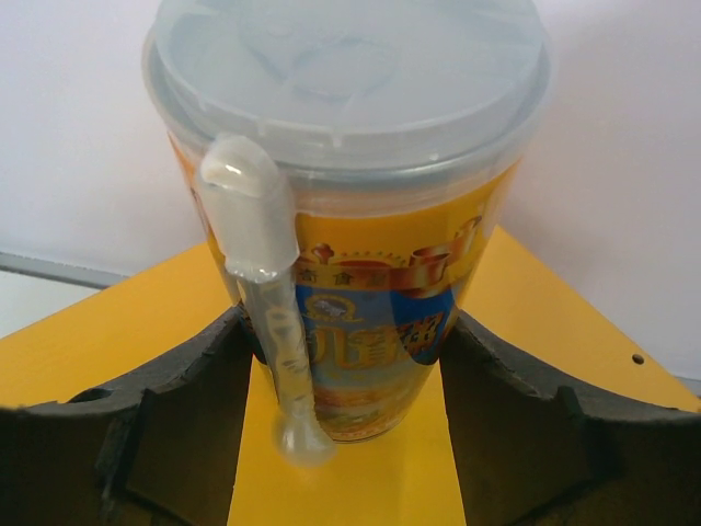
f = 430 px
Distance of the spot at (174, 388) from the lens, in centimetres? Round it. 8cm.
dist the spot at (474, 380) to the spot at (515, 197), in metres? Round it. 0.30m.
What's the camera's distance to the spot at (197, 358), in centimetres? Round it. 10cm.
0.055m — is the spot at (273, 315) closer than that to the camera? No.
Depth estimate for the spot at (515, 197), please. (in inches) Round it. 15in.
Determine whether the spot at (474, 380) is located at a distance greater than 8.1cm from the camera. Yes.
